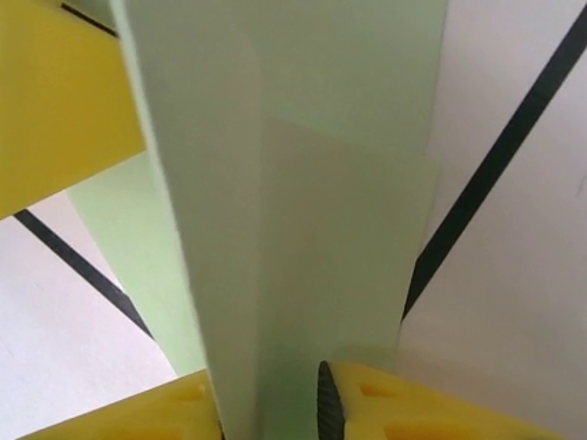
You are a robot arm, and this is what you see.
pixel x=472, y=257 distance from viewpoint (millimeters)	97
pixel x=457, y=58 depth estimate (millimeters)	97
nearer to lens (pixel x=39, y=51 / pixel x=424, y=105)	pixel x=39, y=51
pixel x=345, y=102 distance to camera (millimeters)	104
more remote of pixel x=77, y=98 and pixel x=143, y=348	pixel x=143, y=348
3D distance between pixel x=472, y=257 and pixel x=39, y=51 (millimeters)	77
